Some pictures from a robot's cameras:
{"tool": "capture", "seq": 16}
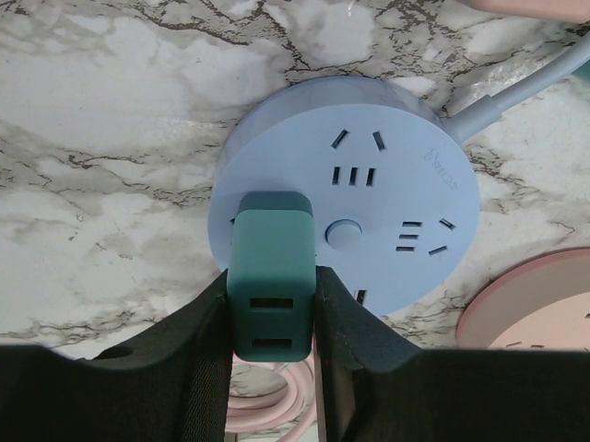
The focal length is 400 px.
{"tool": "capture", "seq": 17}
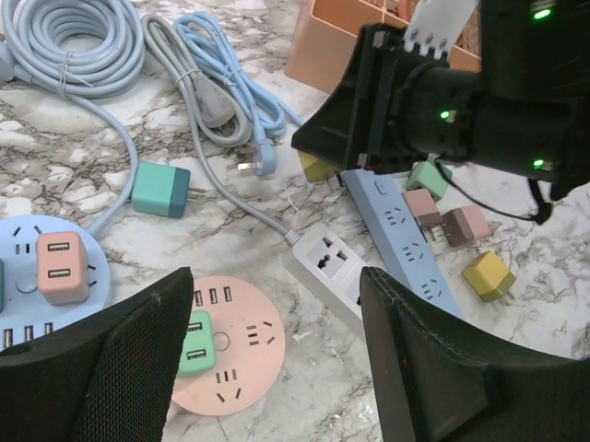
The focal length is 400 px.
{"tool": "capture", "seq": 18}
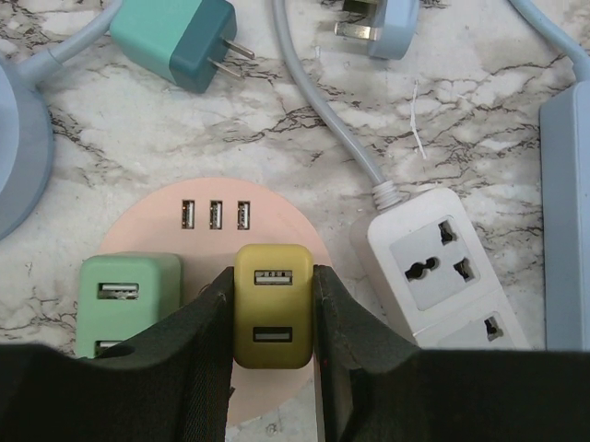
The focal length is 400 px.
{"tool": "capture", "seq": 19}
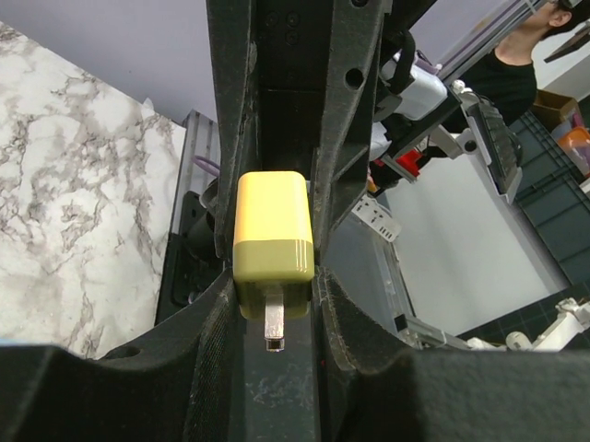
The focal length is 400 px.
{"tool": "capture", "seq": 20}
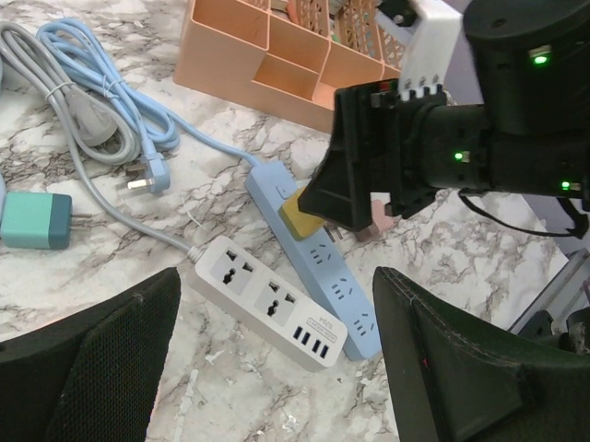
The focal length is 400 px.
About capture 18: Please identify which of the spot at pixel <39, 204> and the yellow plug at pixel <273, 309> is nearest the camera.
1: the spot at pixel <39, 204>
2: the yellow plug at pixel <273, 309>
2: the yellow plug at pixel <273, 309>
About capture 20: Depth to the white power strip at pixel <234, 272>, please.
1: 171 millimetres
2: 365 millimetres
2: 365 millimetres
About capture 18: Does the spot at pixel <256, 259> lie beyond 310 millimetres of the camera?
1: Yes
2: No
2: No
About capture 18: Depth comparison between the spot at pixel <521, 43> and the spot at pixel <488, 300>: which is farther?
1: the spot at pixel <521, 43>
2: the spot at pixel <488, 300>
1: the spot at pixel <521, 43>
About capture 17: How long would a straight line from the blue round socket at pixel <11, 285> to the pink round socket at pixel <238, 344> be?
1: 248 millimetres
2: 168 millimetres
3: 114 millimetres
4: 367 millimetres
2: 168 millimetres
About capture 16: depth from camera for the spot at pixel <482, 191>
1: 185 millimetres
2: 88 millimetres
1: 185 millimetres
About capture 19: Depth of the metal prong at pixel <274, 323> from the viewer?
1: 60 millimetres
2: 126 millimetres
2: 126 millimetres
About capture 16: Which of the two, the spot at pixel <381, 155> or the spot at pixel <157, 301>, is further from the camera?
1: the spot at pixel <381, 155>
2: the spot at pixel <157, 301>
2: the spot at pixel <157, 301>
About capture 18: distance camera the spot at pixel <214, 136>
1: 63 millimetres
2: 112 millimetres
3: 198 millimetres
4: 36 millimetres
3: 198 millimetres
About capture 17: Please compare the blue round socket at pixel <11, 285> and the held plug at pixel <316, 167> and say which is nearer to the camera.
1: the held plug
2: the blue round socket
2: the blue round socket
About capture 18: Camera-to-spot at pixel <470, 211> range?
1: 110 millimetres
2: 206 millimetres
2: 206 millimetres
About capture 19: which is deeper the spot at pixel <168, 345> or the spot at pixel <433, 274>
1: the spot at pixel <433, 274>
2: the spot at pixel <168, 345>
1: the spot at pixel <433, 274>
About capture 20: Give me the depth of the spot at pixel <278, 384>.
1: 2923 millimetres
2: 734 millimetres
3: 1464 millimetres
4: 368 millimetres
4: 368 millimetres
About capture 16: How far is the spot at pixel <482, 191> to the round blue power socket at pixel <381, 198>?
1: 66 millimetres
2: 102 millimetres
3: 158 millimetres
1: 66 millimetres
